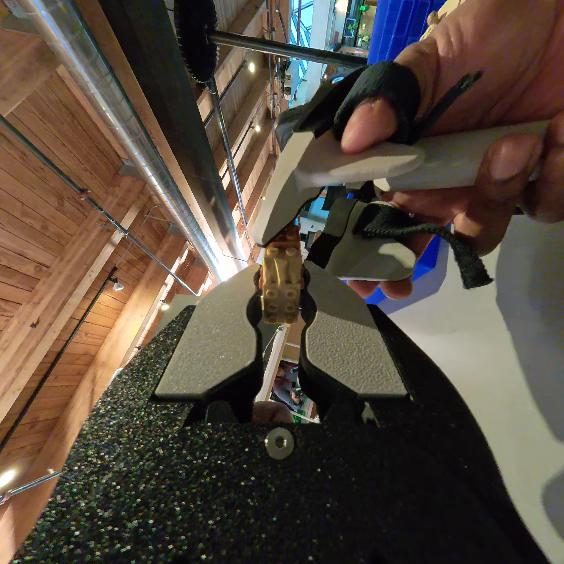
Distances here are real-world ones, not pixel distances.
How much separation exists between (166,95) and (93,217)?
147.2cm

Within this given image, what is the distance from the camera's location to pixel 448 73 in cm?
9.9

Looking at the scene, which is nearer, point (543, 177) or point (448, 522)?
point (448, 522)

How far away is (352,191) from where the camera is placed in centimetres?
17.0

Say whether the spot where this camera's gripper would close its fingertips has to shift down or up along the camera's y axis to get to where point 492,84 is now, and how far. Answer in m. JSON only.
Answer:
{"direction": "up", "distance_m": 0.073}

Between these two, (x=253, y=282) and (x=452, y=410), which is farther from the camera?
(x=253, y=282)

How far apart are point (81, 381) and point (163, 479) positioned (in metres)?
4.230

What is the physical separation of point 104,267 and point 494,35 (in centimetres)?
370.7

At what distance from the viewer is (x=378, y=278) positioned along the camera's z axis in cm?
13.5

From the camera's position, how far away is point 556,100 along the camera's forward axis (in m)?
0.097

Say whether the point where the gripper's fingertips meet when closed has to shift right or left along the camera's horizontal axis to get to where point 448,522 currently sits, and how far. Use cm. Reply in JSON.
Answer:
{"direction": "right", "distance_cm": 2.9}

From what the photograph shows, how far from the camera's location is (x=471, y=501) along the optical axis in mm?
42

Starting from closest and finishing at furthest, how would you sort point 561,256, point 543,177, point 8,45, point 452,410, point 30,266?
point 452,410 → point 543,177 → point 561,256 → point 8,45 → point 30,266

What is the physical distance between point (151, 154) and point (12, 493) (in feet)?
10.357

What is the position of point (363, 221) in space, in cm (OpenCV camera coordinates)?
(5.2, -3.9, 15.1)

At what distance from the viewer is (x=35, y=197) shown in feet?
6.832

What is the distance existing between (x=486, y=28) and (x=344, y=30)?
7.093 meters

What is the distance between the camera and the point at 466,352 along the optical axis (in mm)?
178

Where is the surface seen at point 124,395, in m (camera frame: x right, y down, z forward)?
(-0.042, 0.030, 0.063)

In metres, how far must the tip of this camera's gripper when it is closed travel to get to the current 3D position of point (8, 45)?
2.751

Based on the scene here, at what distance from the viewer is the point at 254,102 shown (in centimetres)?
499.5

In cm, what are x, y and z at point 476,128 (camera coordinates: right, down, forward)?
(9.6, -7.6, 11.6)

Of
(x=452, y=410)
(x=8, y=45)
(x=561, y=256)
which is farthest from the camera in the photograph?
(x=8, y=45)

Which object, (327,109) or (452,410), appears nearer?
(452,410)

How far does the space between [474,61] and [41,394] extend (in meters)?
4.001

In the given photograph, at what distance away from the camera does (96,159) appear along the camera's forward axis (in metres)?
2.504

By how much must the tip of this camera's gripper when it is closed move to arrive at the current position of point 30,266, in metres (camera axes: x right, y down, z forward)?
(-2.328, -0.136, 2.049)
